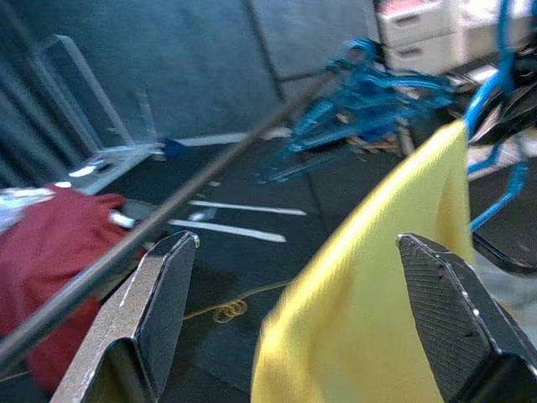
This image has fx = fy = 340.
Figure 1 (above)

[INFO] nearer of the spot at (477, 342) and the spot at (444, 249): the spot at (477, 342)
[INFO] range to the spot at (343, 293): 11.8 centimetres
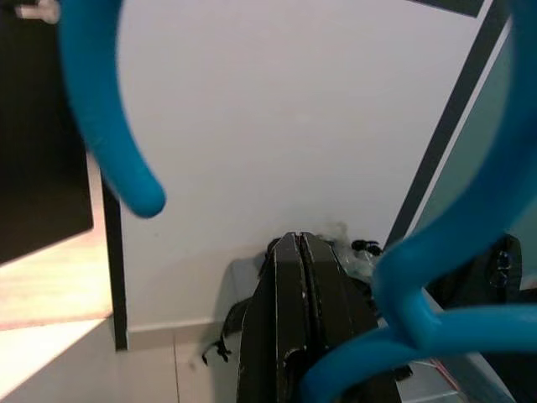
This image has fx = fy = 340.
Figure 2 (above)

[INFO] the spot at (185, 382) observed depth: 94.5 centimetres
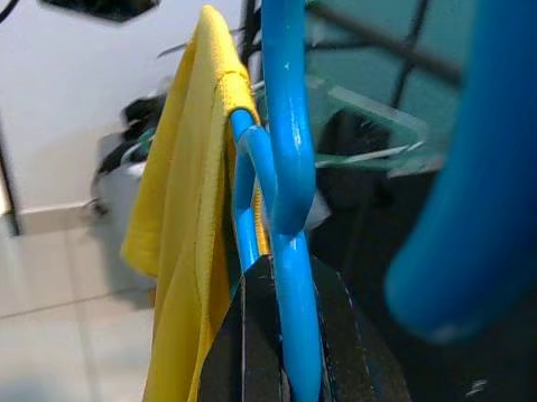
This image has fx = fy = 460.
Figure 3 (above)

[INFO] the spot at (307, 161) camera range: 7.5 centimetres
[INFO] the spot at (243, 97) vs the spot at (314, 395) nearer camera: the spot at (314, 395)
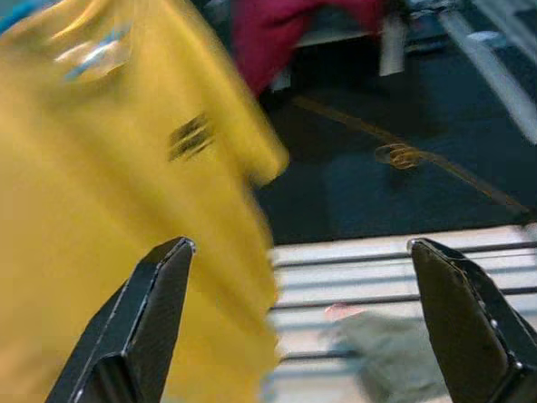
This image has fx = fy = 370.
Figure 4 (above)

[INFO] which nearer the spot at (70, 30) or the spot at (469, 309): the spot at (469, 309)
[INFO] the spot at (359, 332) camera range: 75.5 centimetres
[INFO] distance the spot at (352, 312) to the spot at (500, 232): 51.8 centimetres
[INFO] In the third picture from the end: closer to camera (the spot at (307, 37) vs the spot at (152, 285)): the spot at (307, 37)
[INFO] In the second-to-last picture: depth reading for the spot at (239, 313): 7.8 centimetres
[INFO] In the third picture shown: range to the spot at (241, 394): 6.5 centimetres
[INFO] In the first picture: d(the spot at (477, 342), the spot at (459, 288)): 1.2 centimetres
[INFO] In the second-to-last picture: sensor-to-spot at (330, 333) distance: 7.5 centimetres
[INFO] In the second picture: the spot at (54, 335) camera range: 98.1 centimetres
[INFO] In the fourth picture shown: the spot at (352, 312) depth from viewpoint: 80.0 centimetres
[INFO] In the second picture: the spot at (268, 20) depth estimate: 58.1 centimetres
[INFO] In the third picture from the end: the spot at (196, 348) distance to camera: 101.7 centimetres
